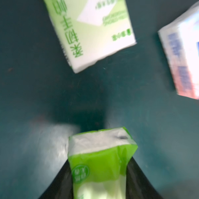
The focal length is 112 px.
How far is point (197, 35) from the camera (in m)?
0.098
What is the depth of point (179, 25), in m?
0.093
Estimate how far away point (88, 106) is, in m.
0.115
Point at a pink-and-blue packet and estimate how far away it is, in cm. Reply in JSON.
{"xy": [197, 50], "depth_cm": 10.1}
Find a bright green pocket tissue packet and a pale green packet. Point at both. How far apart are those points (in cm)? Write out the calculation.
Bright green pocket tissue packet: pixel (98, 155), depth ≈ 7.3 cm
Pale green packet: pixel (89, 32), depth ≈ 7.6 cm
Difference across the image ≈ 7.6 cm
Depth difference = 7.6 - 7.3 = 0.3 cm
Total distance = √(difference across the image² + depth difference²) = √(7.6² + 0.3²) = 7.6 cm
